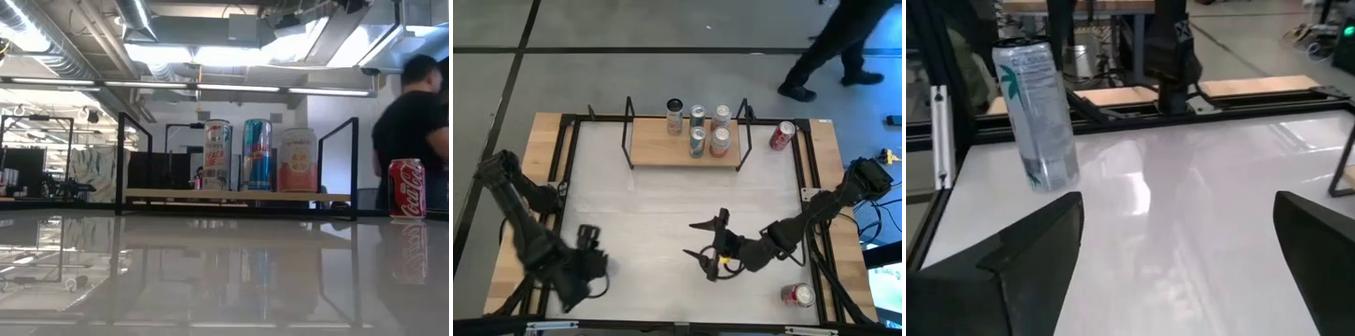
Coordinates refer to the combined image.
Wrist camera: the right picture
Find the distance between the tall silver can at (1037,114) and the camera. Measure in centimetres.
32 cm.
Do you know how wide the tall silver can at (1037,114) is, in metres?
0.06 m.
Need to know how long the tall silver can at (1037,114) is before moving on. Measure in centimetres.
16 cm.
